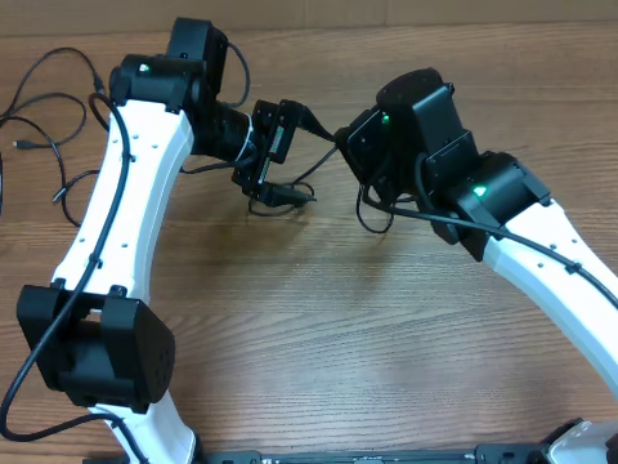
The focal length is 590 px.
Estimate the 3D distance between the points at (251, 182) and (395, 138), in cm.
18.9
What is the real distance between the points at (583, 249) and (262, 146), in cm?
34.9
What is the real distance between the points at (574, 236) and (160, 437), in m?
0.438
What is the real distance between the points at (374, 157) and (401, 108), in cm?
11.2
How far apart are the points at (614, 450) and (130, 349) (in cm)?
38.1
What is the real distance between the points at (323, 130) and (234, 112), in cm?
10.9
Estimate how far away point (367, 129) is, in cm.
61.5
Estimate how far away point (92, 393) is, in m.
0.489
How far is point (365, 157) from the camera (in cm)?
62.5
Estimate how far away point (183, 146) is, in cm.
53.1
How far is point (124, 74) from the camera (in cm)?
52.6
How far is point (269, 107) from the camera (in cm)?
65.7
